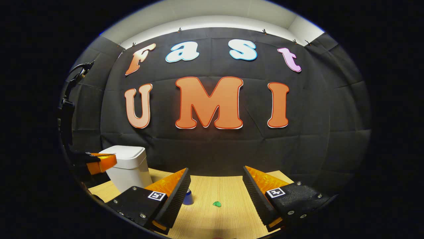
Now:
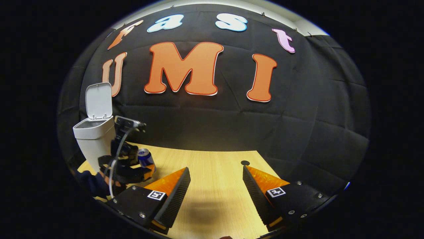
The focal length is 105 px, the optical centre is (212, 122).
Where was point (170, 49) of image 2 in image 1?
[196, 85]
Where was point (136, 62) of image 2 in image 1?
[163, 95]
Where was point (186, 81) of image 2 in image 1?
[215, 117]
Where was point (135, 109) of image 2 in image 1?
[166, 142]
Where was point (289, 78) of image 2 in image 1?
[301, 99]
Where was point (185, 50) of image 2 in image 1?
[209, 86]
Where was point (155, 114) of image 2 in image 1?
[187, 146]
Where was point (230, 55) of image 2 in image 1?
[249, 88]
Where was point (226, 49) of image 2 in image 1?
[245, 82]
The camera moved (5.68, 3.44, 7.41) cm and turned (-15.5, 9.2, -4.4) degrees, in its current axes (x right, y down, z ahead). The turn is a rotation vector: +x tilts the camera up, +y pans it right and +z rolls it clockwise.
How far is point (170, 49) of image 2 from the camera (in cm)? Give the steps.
Same point in image 1: (196, 85)
Lens distortion: too large to triangulate
Depth by eye ≈ 36.4 cm
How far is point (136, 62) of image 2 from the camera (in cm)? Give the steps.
Same point in image 1: (163, 95)
Lens distortion: too large to triangulate
Depth by eye ≈ 35.7 cm
